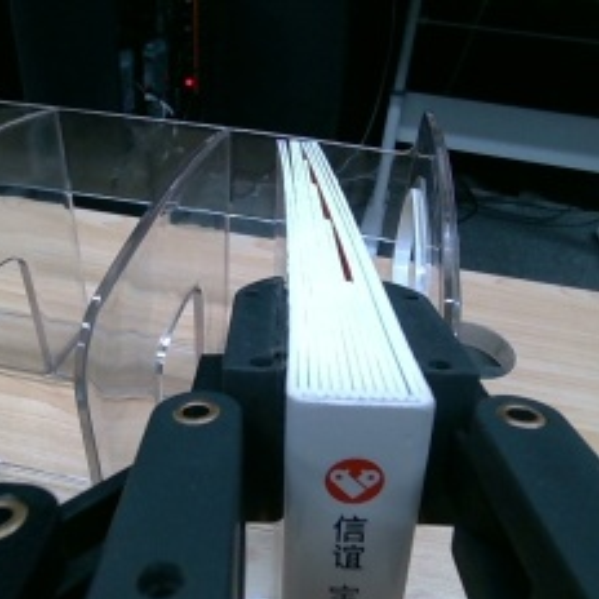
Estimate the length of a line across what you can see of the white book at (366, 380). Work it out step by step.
Real span ~ 1.7 cm
Endpoints: (289, 381), (423, 380)
Span in the image = sqrt((423 - 289)**2 + (381 - 380)**2) = 134 px
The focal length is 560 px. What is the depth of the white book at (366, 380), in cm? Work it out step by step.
Distance from the camera = focal length * real span / span in the image = 560 * 1.7 / 134 = 7.1 cm
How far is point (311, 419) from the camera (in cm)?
7.0
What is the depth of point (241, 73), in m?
1.679
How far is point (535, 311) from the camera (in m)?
0.357
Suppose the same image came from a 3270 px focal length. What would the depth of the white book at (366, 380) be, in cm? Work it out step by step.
Distance from the camera = focal length * real span / span in the image = 3270 * 1.7 / 134 = 41.5 cm
